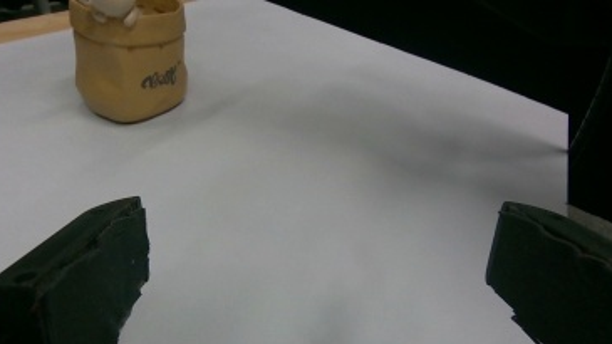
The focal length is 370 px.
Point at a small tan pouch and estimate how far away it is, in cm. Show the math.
Position in the image: (129, 64)
Edges: (76, 62), (183, 62)
Span in pixels = 183 - 76 = 107 px
Actual span ≈ 7.6 cm
Depth = focal length × actual span / span in pixels = 370 × 7.6 / 107 = 26.3 cm
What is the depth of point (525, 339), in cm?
20.0
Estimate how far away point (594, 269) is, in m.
0.06
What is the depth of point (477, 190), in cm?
29.4
